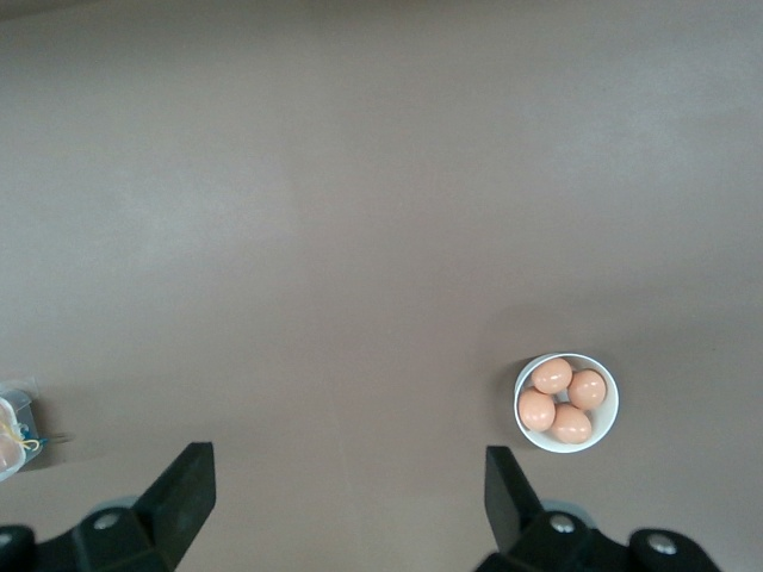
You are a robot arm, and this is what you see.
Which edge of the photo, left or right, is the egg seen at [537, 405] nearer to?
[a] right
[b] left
[a]
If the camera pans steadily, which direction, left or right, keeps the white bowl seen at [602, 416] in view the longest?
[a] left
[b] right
[b]
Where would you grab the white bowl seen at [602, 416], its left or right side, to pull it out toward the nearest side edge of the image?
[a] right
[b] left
[a]
